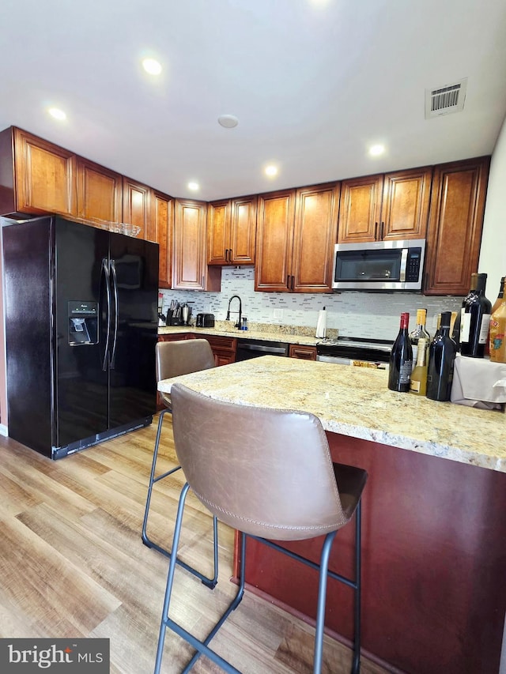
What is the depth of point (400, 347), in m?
1.072
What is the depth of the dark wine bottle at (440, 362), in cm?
95.8
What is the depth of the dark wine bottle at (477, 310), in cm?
97.6
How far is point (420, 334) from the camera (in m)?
1.058
